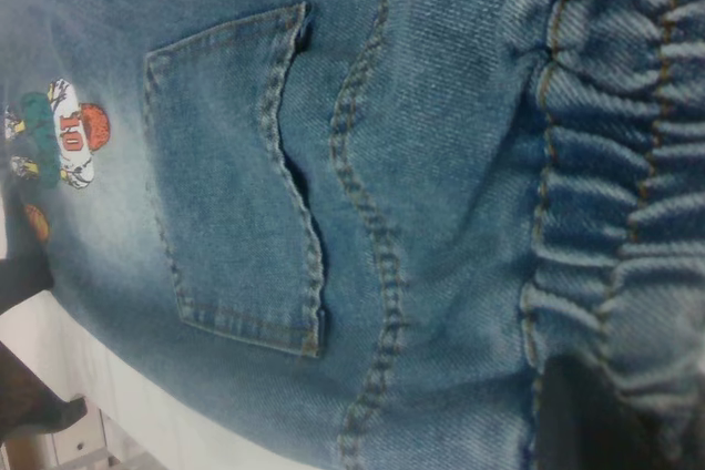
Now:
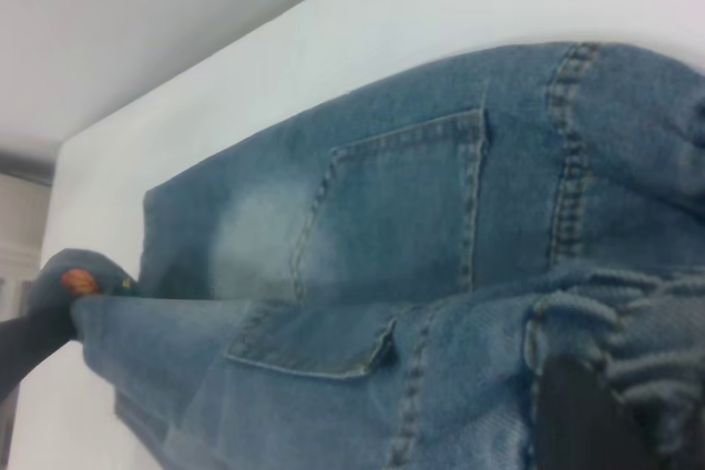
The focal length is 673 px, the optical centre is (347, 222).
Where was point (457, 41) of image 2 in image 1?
out of view
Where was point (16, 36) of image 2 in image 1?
out of view
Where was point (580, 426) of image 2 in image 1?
on the gripper
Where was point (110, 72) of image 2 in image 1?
out of view
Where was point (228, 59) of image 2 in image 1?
out of view
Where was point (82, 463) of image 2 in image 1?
out of view
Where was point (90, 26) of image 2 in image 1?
out of view
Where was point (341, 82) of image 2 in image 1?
out of view
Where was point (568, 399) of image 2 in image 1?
on the gripper
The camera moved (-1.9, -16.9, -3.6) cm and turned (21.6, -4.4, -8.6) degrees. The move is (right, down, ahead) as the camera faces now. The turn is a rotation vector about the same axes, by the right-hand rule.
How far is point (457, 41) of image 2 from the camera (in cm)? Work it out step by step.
Same point in image 1: out of view, so can't triangulate
Estimated depth ≈ 31.3 cm
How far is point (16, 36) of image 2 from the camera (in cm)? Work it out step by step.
Same point in image 1: out of view, so can't triangulate
Estimated depth ≈ 57.8 cm
